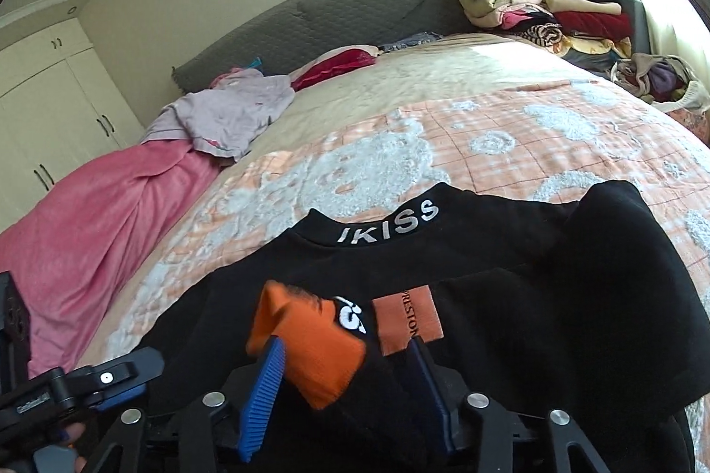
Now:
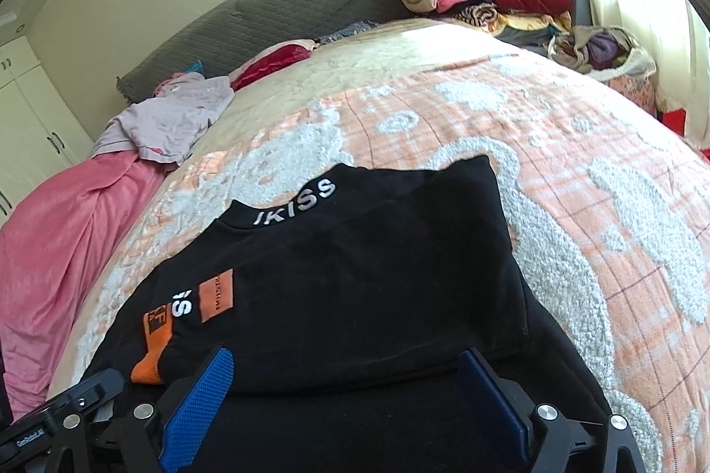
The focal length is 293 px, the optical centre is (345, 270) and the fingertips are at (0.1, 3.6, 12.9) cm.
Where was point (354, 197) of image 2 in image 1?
[464, 226]
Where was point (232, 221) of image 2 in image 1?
[310, 234]
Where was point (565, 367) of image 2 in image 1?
[678, 442]
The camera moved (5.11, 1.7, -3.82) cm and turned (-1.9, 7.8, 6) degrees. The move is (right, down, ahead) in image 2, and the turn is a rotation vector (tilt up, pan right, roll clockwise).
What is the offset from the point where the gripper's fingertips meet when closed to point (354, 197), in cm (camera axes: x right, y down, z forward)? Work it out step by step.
Match in image 1: (464, 226)
Lens distortion: too large to triangulate
Estimated depth ≈ 26.4 cm
Right of the camera ≈ 0.8 cm
Down from the camera ≈ -6.8 cm
From the fingertips = (right, down, depth) - fingertips = (0.8, -6.8, 26.4) - (0.1, 3.6, 12.9) = (0.7, -10.4, 13.5) cm
Between the fingers? no
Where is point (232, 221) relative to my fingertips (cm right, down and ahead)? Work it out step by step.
Match in image 1: (310, 234)
Lens distortion: too large to triangulate
Estimated depth ≈ 30.6 cm
Right of the camera ≈ -12.6 cm
Down from the camera ≈ -5.5 cm
From the fingertips = (right, down, depth) - fingertips = (-12.6, -5.5, 30.6) - (0.1, 3.6, 12.9) = (-12.7, -9.1, 17.7) cm
Between the fingers? no
